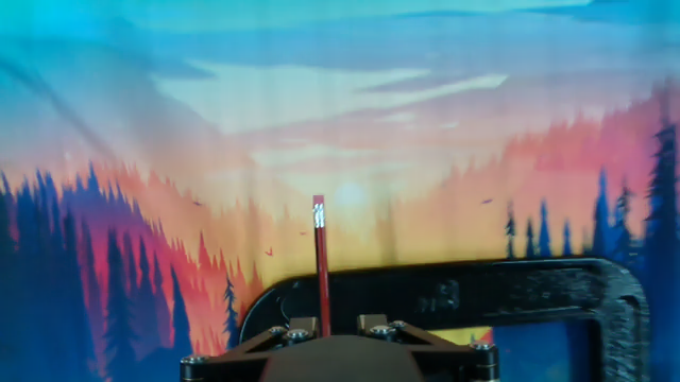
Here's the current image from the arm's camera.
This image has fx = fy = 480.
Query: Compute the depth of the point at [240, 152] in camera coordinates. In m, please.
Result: Approx. 0.339 meters
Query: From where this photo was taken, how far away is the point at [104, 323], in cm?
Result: Approx. 34.8 centimeters
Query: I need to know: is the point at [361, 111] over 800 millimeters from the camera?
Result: No
